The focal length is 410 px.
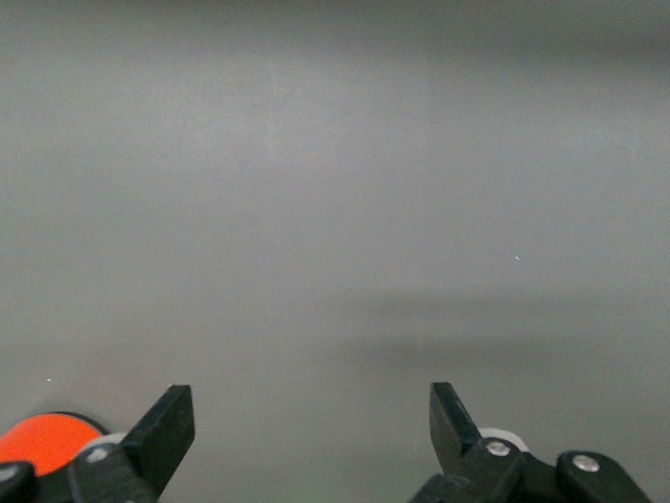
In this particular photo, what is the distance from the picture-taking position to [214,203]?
57.2 centimetres

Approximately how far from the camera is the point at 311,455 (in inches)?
24.84

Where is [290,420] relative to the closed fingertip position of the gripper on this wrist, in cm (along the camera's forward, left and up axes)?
(45.8, 6.3, -19.1)

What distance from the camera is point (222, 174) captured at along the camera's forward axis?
565mm

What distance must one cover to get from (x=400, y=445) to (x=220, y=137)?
1.739 ft

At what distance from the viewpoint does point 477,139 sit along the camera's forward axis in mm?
555

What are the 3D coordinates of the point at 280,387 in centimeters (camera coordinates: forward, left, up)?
(61.4, 8.8, -19.8)

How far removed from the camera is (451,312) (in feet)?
1.945

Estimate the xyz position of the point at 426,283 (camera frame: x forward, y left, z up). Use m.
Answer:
(0.587, -0.128, -0.040)

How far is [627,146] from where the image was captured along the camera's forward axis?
0.555 m

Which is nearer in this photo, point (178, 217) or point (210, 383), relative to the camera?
point (178, 217)

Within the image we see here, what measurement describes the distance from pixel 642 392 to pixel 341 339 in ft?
1.520

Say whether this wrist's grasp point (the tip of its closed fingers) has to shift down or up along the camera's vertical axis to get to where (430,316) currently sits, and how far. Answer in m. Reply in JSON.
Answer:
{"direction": "down", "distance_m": 0.027}

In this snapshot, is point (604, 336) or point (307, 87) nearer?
point (307, 87)

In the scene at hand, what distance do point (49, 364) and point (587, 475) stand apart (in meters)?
0.728

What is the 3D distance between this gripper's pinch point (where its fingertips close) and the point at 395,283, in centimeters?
43.3

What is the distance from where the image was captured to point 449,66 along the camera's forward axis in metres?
0.540

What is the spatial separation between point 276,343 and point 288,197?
0.705 ft

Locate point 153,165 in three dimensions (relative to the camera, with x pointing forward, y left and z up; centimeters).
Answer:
(56.4, 25.8, 12.7)

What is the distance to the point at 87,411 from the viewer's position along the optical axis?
2.045ft

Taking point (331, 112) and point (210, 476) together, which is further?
point (210, 476)

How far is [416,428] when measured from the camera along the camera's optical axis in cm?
62.2

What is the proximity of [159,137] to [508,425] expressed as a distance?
26.20 inches

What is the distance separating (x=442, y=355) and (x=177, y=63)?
55.5 cm

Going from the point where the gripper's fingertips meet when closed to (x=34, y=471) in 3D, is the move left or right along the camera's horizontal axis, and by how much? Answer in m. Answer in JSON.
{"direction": "left", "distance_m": 0.068}
